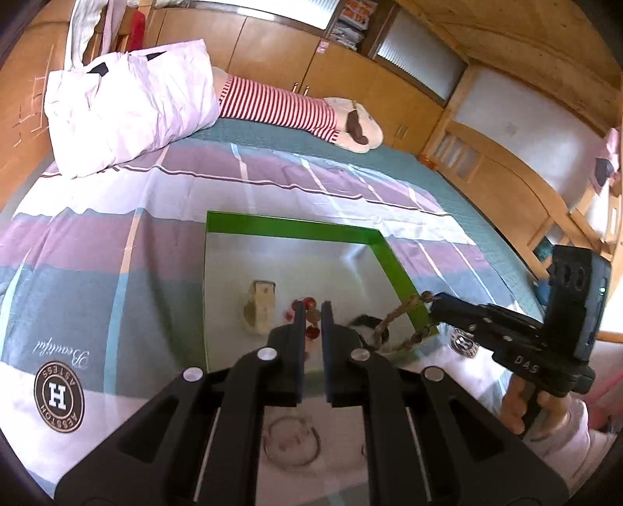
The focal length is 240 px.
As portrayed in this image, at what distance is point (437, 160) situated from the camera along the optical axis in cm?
149.5

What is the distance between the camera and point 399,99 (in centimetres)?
120.5

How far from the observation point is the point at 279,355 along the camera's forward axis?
0.078m

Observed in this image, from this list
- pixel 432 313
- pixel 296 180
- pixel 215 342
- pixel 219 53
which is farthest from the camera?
pixel 219 53

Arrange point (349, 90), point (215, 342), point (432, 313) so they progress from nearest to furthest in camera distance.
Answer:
1. point (432, 313)
2. point (215, 342)
3. point (349, 90)

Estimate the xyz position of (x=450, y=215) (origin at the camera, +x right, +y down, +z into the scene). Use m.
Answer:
(0.585, -0.136, 0.880)

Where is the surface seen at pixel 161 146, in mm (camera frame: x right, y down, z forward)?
(-363, -245, 458)

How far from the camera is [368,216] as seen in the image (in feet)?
1.873

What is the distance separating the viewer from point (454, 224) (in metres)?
0.795

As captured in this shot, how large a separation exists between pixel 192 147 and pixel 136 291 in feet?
1.422

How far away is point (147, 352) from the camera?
18.9 cm

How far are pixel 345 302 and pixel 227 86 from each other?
85.4 centimetres

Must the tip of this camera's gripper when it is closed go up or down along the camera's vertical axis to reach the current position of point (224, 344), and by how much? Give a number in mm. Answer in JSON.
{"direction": "down", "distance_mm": 71}

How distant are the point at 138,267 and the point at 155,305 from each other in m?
0.059

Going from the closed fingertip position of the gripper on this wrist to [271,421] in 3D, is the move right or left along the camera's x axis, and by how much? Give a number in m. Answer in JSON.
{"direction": "left", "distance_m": 0.040}

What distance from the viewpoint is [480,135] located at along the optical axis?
115.1cm

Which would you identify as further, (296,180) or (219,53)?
(219,53)

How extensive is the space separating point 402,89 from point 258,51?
0.879 metres

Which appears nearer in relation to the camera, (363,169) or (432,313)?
(432,313)

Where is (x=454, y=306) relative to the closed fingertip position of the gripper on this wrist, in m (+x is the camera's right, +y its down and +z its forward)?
(0.112, 0.011, 0.029)

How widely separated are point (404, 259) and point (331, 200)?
0.219 meters

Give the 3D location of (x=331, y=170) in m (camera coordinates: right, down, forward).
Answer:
(0.060, -0.230, 0.683)

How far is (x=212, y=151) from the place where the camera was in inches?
21.14

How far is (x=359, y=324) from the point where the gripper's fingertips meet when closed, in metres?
0.196

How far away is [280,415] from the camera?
0.659 feet

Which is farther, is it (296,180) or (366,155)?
(366,155)

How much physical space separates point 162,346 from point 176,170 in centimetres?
37.2
